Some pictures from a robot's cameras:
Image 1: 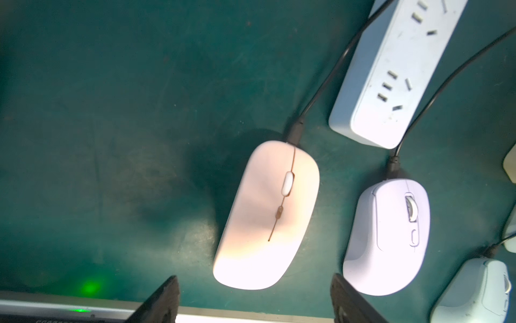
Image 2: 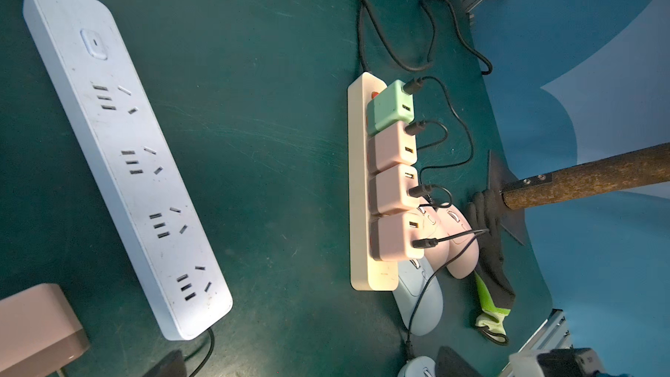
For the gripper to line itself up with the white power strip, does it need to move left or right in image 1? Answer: right
